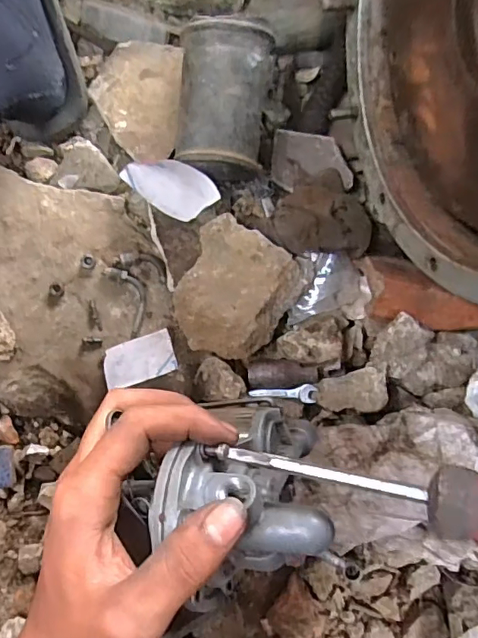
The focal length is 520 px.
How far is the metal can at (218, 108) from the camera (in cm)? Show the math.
Opposite edges: (230, 15), (220, 180)
True size ~ 14.9 cm
Size in the image = sqrt((230 - 220)**2 + (180 - 15)**2) = 165 px
Depth = focal length * true size / size in the image = 520 * 14.9 / 165 = 47.0 cm
